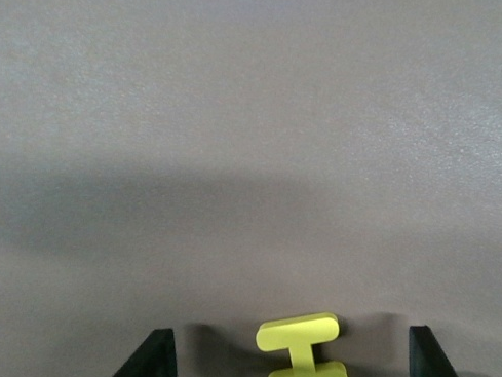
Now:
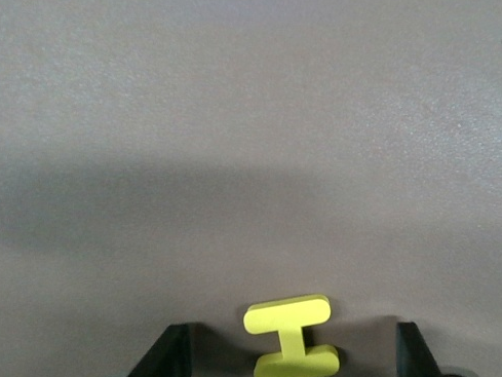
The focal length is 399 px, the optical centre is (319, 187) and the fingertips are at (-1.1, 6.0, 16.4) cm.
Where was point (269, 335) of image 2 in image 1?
[280, 351]
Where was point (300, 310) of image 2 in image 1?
[309, 328]
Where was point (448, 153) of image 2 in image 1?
[451, 177]
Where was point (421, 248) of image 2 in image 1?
[426, 268]
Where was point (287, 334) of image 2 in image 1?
[298, 351]
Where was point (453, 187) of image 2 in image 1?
[456, 210]
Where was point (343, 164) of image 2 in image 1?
[350, 188]
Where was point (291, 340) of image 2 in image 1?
[301, 357]
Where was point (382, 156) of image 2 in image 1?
[388, 180]
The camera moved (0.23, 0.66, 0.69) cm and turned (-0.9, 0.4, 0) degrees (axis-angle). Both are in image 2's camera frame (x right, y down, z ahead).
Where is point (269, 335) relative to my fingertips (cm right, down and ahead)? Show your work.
In image 1: (280, 351)
Lens distortion: small
With the camera's turn undone = (280, 351) rotated by (0.9, -0.4, 0) degrees = (277, 344)
Disparity in y = 344 − 335 = 9 px, too small to triangulate
Estimated depth ≈ 15.4 cm
Right of the camera = (x − centre x) × depth / focal length = (269 − 319) × 15.4 / 399 = -1.9 cm
Down from the camera = (y − centre y) × depth / focal length = (335 − 187) × 15.4 / 399 = 5.7 cm
From the fingertips = (right, down, depth) − fingertips = (-1.9, 5.7, 15.4) − (-1.1, 6.0, 16.4) = (-0.8, -0.3, -1.0) cm
If I closed now, would that point be between the fingertips? yes
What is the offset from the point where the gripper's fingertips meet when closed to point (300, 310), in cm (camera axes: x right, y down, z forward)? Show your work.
In image 1: (309, 328)
Lens distortion: small
With the camera's turn undone = (309, 328) rotated by (0.9, -0.4, 0) degrees = (306, 321)
Disparity in y = 321 − 310 = 11 px
Pixels from centre = 321 − 187 = 134 px
Depth = (focal length × move down − pixels from centre × move ahead) / disparity = (399 × 0.66 − 134 × 0.69) / 11 = (263.34 − 92.46) / 11 = 170.88 / 11 = 15.5 cm
Right of the camera = (x − centre x) × depth / focal length = (300 − 319) × 15.5 / 399 = -0.7 cm
Down from the camera = (y − centre y) × depth / focal length = (310 − 187) × 15.5 / 399 = 4.8 cm
From the fingertips = (right, down, depth) − fingertips = (-0.7, 4.8, 15.5) − (-1.1, 6.0, 16.4) = (0.4, -1.2, -0.9) cm
If I closed now, would that point be between the fingertips? maybe
